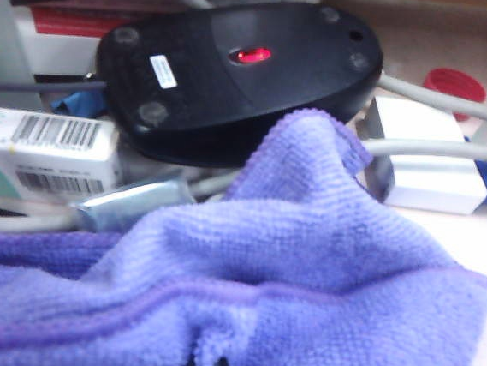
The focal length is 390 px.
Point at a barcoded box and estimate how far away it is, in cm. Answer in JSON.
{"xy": [38, 152], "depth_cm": 12.2}
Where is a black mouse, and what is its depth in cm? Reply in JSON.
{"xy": [240, 69], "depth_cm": 13.7}
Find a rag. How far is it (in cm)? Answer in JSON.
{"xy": [248, 281], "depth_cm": 10.7}
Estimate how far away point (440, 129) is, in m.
0.18
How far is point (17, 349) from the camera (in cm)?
7.9
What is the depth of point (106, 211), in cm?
12.6
